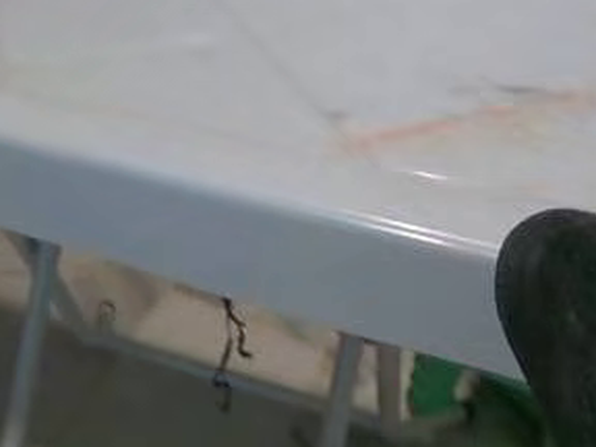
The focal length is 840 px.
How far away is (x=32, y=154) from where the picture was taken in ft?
0.85

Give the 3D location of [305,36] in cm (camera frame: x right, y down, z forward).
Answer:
(0.2, -7.7, 34.5)

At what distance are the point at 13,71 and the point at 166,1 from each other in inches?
3.97

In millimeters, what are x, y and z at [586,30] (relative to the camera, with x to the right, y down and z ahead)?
(121, -82, 372)

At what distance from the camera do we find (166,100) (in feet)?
0.92

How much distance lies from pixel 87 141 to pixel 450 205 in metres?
0.11

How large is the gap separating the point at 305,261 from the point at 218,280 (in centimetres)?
3.0

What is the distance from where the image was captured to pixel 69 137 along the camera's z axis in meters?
0.26

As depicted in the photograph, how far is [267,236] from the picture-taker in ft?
0.78

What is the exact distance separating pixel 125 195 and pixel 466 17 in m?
0.20

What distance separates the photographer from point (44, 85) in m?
0.29

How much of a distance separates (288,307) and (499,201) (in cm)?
6.5

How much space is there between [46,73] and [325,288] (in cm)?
13.6

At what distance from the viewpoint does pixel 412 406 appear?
3.914 feet

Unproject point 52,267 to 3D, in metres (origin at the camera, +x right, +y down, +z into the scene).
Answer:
(-0.253, 0.046, 0.840)

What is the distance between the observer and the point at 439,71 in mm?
318

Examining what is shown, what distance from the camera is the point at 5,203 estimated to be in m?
0.27

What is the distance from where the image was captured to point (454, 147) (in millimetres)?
263
